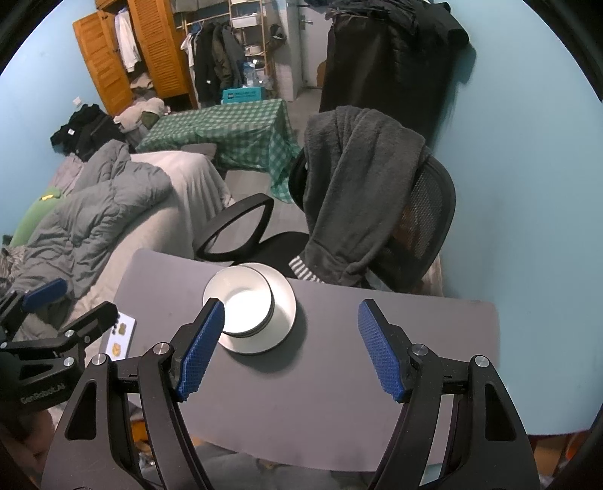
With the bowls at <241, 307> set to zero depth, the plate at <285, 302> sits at 2.8 inches.
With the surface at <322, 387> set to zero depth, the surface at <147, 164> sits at 26.7 inches.
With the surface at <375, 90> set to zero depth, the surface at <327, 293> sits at -9.8 inches.
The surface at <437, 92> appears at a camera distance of 24.2 inches.
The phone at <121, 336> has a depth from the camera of 15.8 inches.
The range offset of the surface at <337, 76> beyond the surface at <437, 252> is 12.5 inches.
